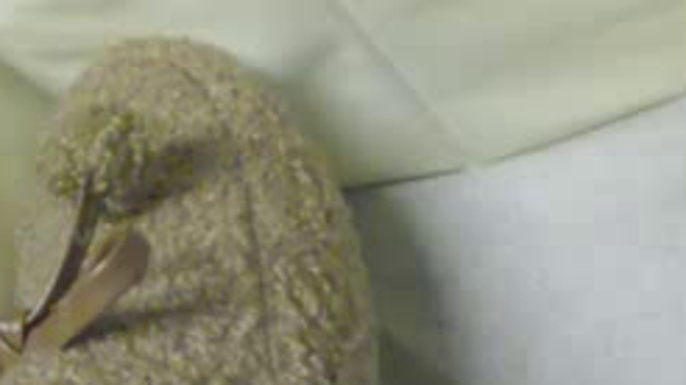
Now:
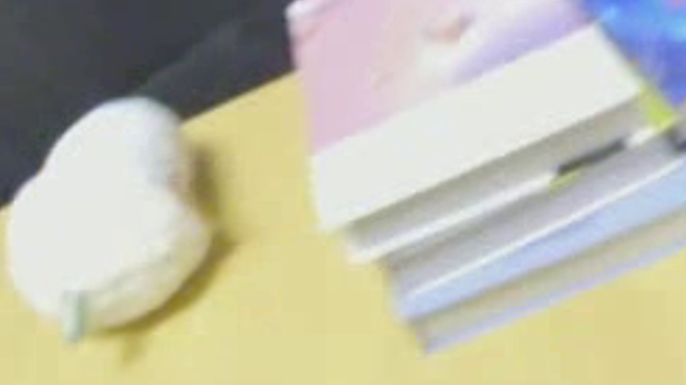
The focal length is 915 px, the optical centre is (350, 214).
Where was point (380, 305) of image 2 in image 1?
out of view
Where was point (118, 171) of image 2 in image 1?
out of view
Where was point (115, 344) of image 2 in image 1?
out of view
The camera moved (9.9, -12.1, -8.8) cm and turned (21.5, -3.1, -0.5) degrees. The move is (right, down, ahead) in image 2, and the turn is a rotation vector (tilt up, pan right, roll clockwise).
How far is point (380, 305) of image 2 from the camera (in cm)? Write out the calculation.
Match in image 1: out of view, so can't triangulate
Depth by eye: about 50.6 cm
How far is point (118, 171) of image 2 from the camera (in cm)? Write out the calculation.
Match in image 1: out of view, so can't triangulate
Depth by eye: about 54.6 cm
